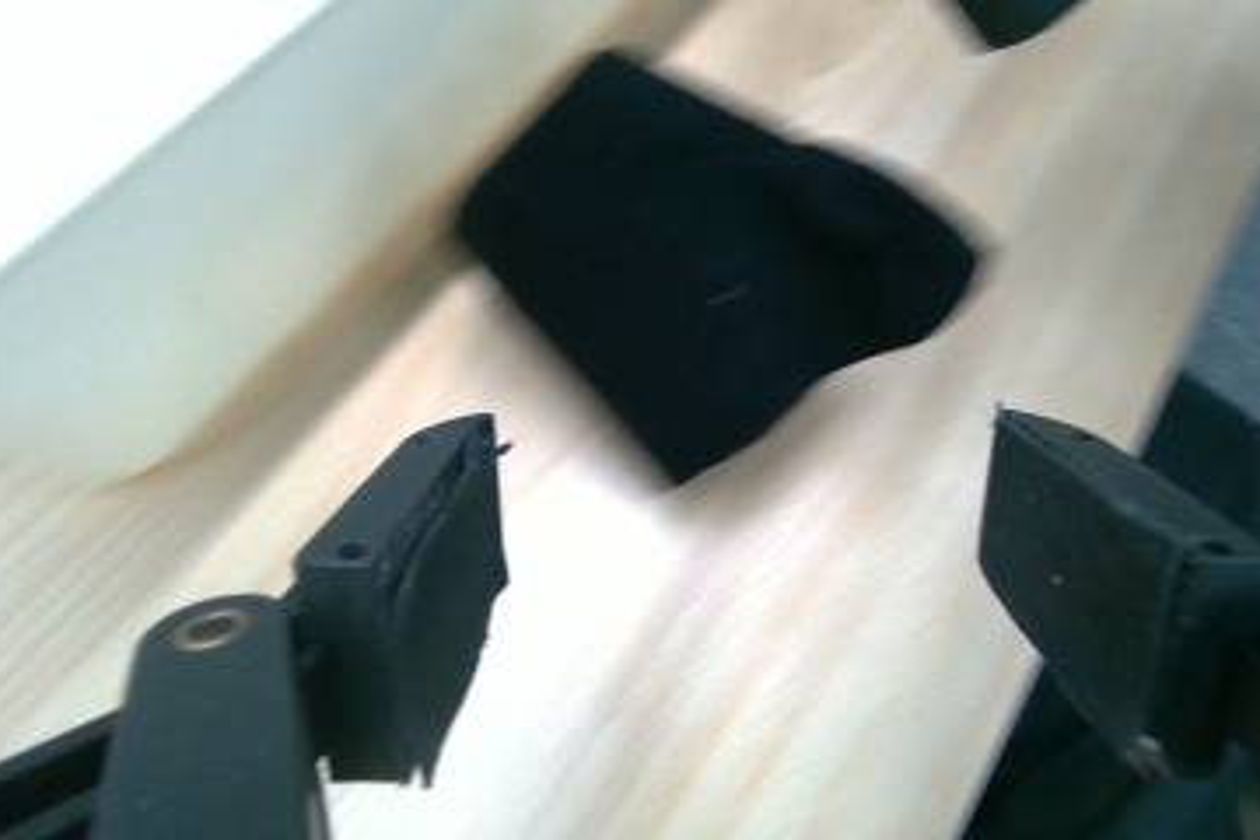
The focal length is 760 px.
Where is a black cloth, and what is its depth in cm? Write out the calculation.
Location: (712, 257)
Endpoints: (574, 83), (829, 371)
Apparent span = sqrt((829 - 574)^2 + (371 - 83)^2) = 385 px
Physical span: about 9.2 cm
Distance from the camera = focal length * physical span / apparent span = 760 * 9.2 / 385 = 18.2 cm
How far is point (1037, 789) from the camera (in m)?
0.216
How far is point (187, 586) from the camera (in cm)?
18.2
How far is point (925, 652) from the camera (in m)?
0.177
